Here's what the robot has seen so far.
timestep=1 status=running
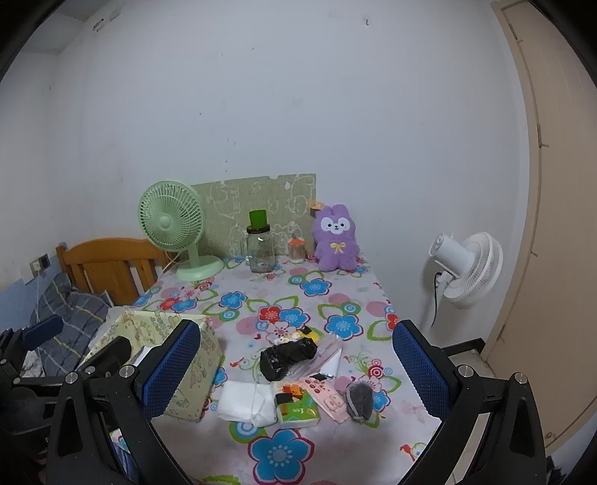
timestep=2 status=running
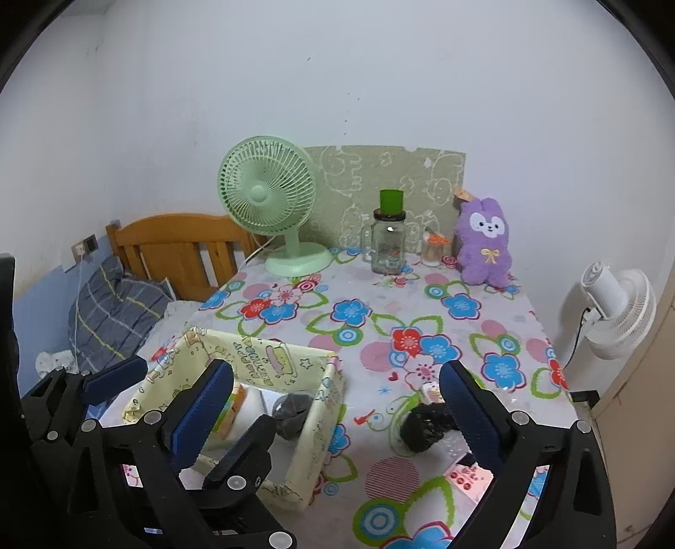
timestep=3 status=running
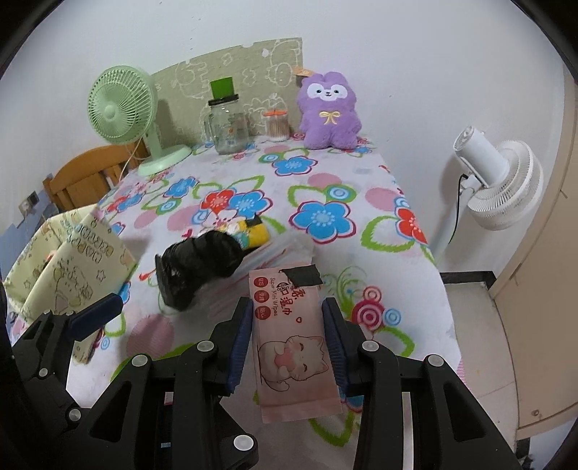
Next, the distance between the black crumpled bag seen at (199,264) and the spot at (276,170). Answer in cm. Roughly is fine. About 28 centimeters
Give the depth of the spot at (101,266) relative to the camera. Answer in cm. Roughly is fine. About 18 centimeters
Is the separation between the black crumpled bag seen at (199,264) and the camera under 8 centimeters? No
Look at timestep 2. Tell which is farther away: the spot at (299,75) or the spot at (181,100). The spot at (181,100)
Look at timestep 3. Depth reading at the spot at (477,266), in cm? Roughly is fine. About 85 centimeters
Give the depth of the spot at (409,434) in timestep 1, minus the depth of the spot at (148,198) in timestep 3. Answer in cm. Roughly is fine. -17 centimeters
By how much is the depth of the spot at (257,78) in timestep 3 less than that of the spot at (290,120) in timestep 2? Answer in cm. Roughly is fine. 11 centimeters
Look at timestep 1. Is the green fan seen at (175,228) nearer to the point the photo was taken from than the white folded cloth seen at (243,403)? No
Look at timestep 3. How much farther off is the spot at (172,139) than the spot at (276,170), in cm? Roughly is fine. About 21 centimeters
